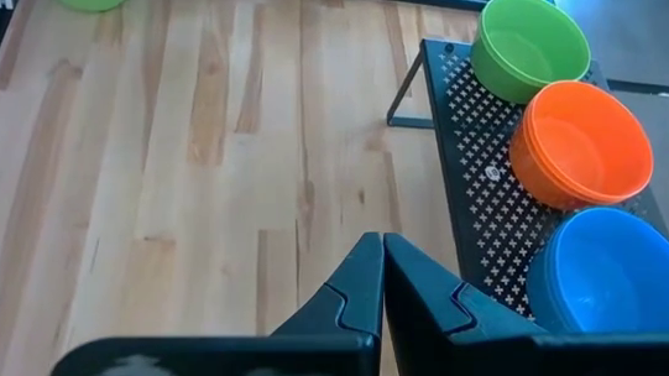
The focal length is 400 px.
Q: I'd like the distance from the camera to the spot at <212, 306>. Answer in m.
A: Estimated at 0.428 m.
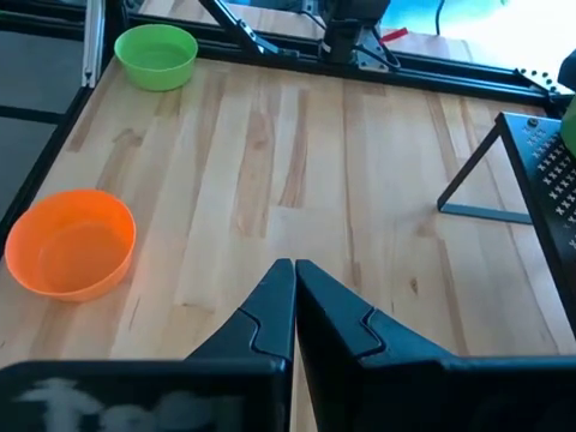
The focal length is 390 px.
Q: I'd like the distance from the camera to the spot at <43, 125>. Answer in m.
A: Estimated at 1.518 m.
